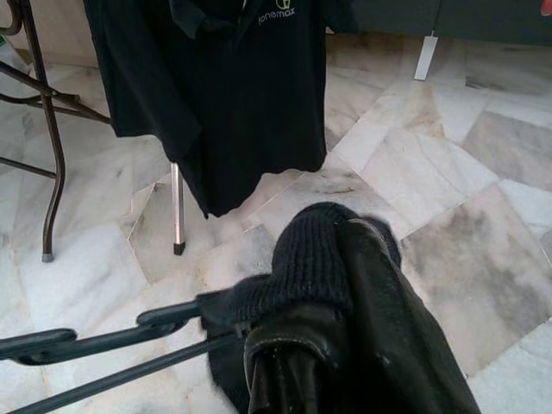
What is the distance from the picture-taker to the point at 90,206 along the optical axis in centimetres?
106.4

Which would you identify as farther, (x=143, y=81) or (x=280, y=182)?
(x=280, y=182)

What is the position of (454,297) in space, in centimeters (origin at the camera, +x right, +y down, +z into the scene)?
(41.6, 22.3, 80.1)

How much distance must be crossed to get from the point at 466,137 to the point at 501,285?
19.11 inches

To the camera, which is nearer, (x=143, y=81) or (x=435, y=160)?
(x=143, y=81)

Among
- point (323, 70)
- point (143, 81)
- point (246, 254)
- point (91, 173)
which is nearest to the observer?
point (143, 81)

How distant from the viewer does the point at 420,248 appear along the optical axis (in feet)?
2.89

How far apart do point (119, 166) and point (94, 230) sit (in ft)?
0.82

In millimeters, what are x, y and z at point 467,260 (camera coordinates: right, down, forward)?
(474, 143, 850)

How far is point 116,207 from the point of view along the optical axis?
1052mm

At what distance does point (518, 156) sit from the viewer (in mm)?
1015

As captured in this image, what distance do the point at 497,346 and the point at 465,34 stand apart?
0.83 m

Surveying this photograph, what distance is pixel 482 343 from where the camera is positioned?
0.74 m

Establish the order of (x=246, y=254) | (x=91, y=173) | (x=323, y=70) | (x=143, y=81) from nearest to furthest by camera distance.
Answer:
(x=143, y=81), (x=323, y=70), (x=246, y=254), (x=91, y=173)

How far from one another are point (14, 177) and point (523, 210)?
5.179ft

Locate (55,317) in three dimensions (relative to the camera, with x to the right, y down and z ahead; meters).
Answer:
(-0.558, 0.293, 0.869)

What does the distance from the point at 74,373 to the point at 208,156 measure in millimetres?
594

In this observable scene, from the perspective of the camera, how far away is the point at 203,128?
0.64m

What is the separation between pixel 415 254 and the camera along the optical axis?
0.87 m

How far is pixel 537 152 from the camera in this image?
1.02m

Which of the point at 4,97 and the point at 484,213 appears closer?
the point at 484,213

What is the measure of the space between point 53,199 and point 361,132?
37.07 inches

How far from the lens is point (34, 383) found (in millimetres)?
789
